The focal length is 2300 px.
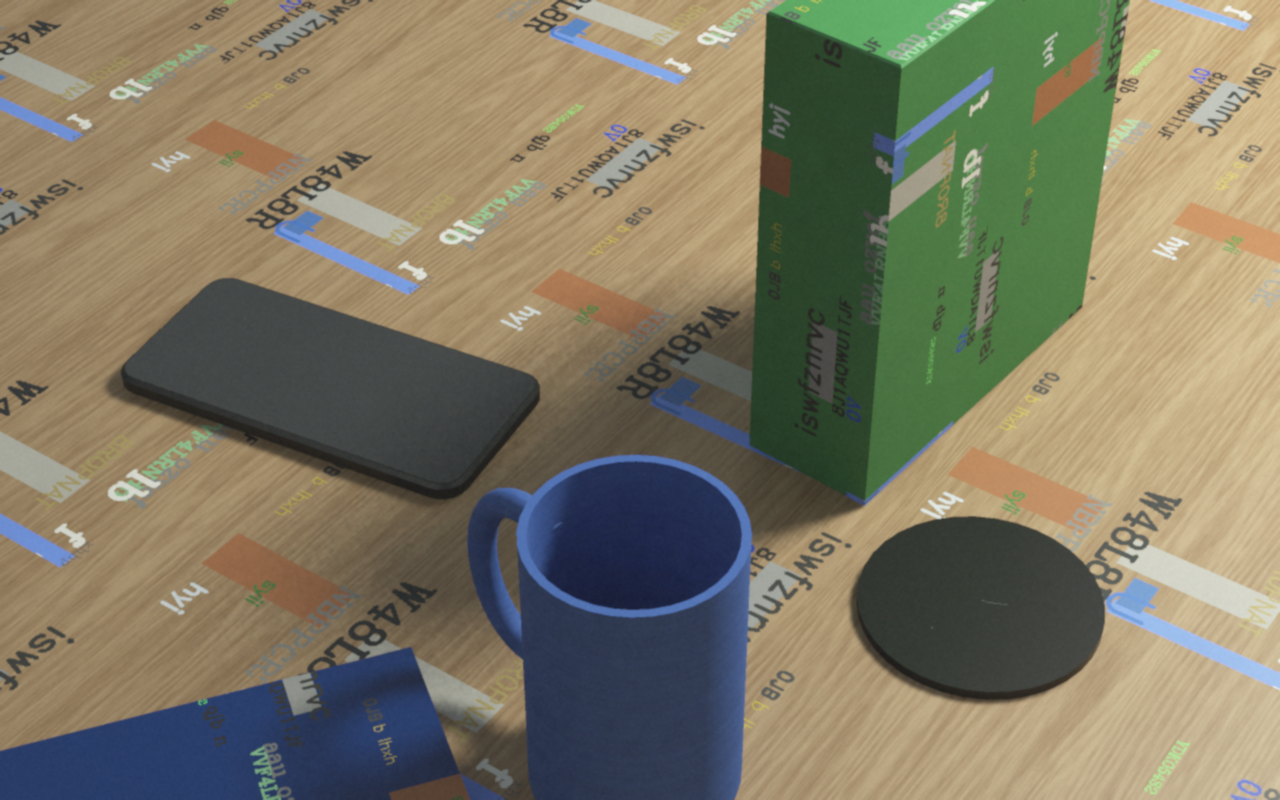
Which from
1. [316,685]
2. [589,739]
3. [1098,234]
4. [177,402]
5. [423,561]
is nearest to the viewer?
[589,739]

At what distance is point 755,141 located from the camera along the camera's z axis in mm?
1060

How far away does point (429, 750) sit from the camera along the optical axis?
0.763 metres

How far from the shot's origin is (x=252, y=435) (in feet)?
2.963

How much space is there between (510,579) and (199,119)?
34.4 cm

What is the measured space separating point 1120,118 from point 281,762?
1.737ft

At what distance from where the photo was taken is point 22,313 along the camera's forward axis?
963 millimetres

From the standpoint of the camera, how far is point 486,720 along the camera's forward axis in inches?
31.07

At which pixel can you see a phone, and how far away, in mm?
[334,387], 913 mm

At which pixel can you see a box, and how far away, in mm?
(918, 215), 802 mm

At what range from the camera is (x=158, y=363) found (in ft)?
3.032

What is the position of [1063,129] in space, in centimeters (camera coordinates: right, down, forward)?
(16.0, -10.2, 87.0)

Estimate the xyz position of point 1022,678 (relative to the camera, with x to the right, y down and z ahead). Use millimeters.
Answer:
(133, 97, 798)

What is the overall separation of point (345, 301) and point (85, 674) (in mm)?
225

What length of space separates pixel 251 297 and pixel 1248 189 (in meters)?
0.444

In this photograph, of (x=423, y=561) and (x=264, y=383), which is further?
(x=264, y=383)

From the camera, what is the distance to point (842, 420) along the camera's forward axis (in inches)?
33.61

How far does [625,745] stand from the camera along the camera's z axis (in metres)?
0.713

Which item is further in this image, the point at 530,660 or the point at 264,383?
the point at 264,383
